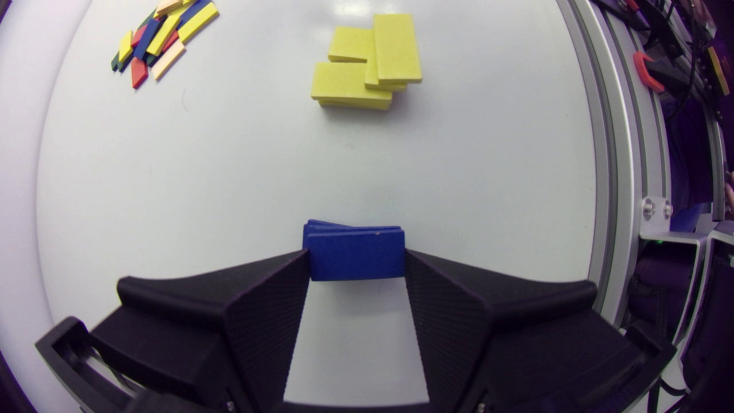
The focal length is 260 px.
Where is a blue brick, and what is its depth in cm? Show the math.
Position in the image: (354, 254)
Opposite edges: (355, 231), (357, 279)
Span in the image = √((357 - 355)² + (279 - 231)²) = 48 px
Real span ≈ 2.7 cm
Depth = focal length × real span / span in the image = 260 × 2.7 / 48 = 14.6 cm
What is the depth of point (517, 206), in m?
0.136
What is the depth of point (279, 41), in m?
0.157
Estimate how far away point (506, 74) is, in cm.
14.1
